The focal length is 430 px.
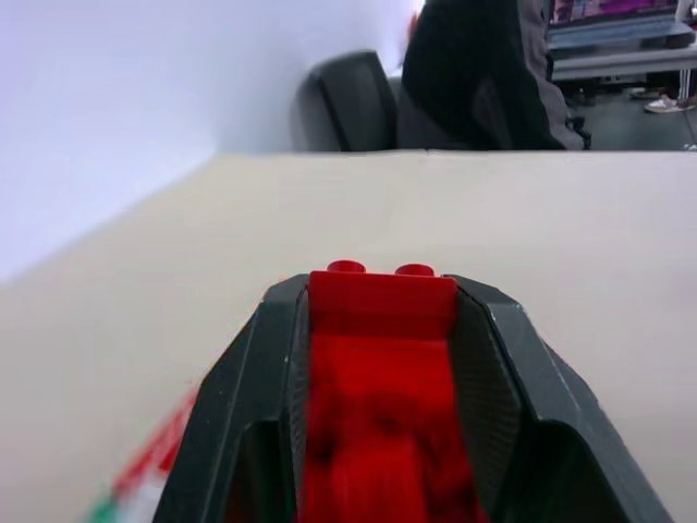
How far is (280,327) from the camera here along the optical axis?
0.240 ft

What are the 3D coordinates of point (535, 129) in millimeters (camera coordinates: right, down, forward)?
(368, -263, 838)

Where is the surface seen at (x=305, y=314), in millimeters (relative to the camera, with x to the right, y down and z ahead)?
(-9, 11, 88)

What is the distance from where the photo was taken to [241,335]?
0.072m

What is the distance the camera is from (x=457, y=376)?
8.8 cm

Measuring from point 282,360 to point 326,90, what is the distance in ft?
3.116

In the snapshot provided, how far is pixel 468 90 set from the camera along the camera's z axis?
0.879 metres

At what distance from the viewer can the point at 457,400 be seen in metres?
0.087

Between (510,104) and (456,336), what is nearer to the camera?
(456,336)

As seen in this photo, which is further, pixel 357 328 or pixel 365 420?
pixel 365 420

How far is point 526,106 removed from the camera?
830mm

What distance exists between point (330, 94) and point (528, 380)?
957 mm

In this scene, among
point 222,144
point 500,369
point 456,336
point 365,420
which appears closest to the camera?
point 500,369

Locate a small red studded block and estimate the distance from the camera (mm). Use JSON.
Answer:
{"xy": [381, 305], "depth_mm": 93}

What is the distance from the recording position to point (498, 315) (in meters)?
0.075

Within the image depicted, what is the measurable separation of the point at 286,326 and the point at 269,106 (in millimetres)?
852

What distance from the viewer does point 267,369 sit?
0.214 feet

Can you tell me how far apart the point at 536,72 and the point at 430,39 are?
0.740 feet

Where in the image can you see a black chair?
(355, 102)
